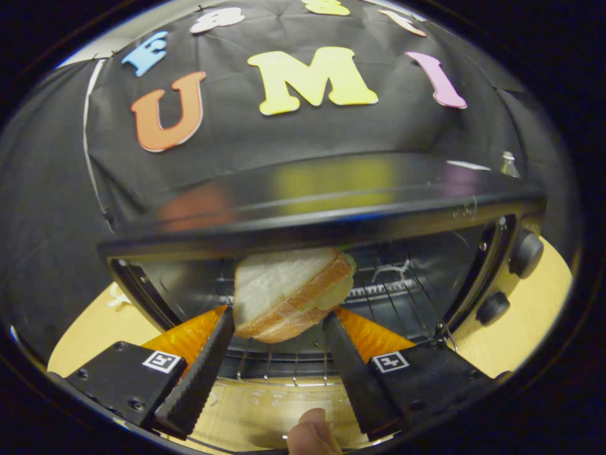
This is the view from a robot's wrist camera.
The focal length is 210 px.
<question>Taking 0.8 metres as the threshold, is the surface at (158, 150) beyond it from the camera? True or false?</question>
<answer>false</answer>
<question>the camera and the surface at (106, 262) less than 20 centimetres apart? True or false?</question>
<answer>true</answer>
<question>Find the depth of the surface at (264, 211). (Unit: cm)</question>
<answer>approx. 9.3 centimetres</answer>
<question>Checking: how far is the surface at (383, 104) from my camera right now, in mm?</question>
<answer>approx. 463 millimetres</answer>
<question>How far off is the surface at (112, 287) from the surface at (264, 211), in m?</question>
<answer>approx. 0.517 metres</answer>
